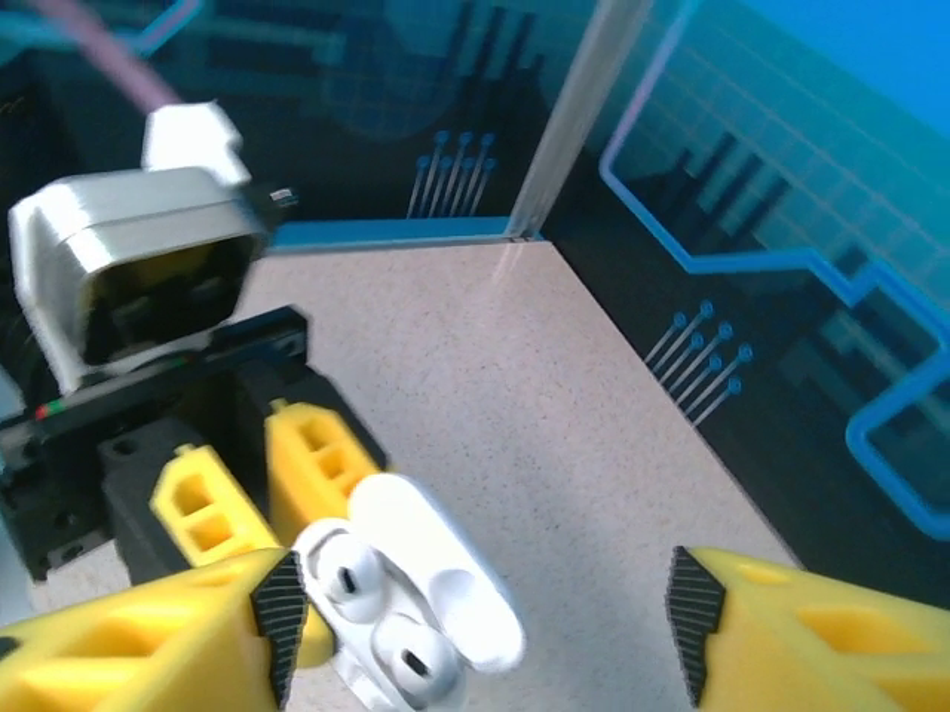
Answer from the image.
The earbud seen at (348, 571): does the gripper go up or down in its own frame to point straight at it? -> down
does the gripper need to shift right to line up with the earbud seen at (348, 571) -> no
